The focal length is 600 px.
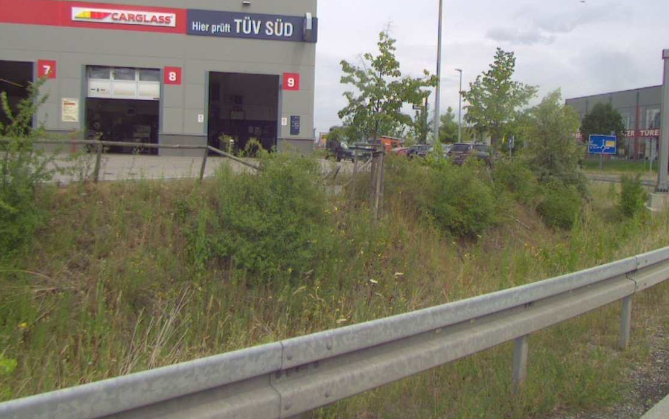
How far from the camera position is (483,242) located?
17666 millimetres

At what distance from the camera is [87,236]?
9.41 m

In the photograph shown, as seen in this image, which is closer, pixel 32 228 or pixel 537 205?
pixel 32 228

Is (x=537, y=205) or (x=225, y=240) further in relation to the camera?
(x=537, y=205)

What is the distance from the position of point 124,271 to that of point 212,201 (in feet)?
9.93

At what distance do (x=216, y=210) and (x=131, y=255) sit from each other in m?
2.32

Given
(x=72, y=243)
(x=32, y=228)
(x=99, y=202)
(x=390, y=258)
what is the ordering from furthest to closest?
(x=390, y=258)
(x=99, y=202)
(x=72, y=243)
(x=32, y=228)

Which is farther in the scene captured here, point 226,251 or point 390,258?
point 390,258

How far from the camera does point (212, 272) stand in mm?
9559

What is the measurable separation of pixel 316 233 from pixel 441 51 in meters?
11.6

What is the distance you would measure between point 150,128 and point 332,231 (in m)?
23.4

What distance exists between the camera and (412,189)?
16.5m

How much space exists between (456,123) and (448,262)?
41358 mm

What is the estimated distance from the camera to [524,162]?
83.5 feet

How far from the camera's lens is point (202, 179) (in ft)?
39.8

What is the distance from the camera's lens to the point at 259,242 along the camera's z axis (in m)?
10.7

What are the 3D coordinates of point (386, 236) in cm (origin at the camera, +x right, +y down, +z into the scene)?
(116, 59, 1383)

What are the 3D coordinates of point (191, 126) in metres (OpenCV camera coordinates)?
(-6.00, -3.36, 24.78)

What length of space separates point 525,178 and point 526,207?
1293mm

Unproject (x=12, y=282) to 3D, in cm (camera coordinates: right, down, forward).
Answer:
(-433, 94, 793)

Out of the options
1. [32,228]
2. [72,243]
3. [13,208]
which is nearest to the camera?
[13,208]

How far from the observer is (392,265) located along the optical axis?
1287 centimetres

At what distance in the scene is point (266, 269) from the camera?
10700 millimetres
